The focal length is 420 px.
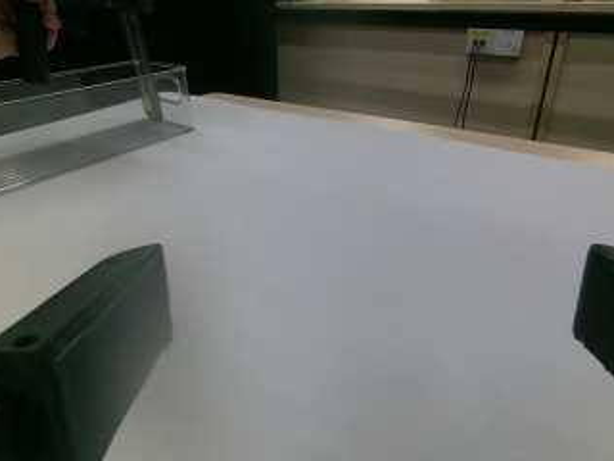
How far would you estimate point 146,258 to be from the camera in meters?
0.08

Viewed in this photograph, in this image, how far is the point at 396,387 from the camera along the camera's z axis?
0.596 feet

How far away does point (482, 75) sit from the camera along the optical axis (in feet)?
4.52

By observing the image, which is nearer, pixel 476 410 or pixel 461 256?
pixel 476 410

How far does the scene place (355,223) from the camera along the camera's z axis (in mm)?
305

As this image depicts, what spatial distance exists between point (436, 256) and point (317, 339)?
0.10 m

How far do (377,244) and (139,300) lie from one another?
0.21 metres

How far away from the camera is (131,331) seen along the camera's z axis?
2.97 inches

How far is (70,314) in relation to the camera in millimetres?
64

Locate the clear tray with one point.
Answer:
(50, 160)

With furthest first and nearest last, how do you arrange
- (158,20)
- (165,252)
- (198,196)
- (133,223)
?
(158,20), (198,196), (133,223), (165,252)

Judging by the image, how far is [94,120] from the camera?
0.42m

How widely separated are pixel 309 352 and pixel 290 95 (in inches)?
69.98

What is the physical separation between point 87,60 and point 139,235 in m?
0.85

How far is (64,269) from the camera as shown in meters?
0.28

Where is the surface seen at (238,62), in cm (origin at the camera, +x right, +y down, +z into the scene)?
(-21.7, -53.9, 135.1)

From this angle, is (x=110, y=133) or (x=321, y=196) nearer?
(x=321, y=196)

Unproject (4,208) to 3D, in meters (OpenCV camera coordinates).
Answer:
(-0.249, -0.018, 0.357)
